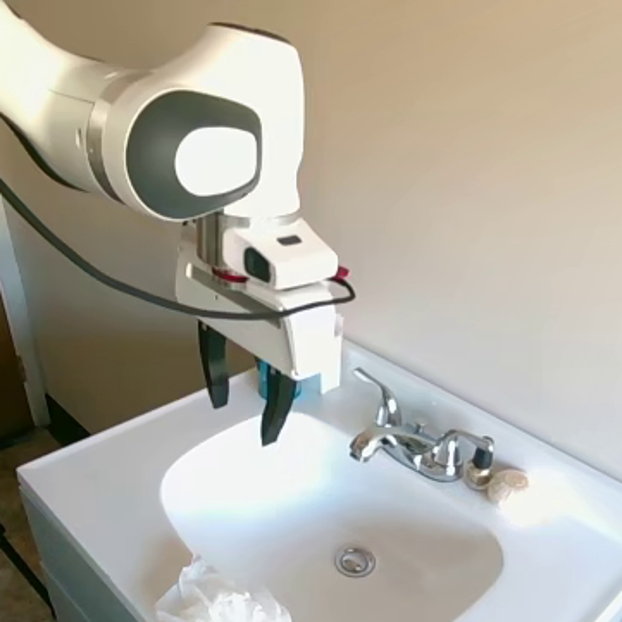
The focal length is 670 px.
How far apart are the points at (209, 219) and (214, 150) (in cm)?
9.3
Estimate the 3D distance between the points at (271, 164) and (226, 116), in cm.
7.0
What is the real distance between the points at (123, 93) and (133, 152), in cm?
4.5
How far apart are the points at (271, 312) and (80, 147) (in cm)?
18.6
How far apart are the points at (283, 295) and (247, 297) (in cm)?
6.2
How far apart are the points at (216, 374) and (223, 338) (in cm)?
3.9
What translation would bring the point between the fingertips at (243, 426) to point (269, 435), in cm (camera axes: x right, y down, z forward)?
3.0, 0.7, -4.3
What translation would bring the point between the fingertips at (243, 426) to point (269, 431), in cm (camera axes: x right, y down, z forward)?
3.0, 0.4, -4.7
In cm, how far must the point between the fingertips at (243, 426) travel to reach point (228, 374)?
5.7
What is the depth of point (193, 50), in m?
0.469
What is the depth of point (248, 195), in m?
0.494
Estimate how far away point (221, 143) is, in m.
0.453
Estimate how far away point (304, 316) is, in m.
0.535
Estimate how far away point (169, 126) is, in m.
0.428
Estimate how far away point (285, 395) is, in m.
0.614
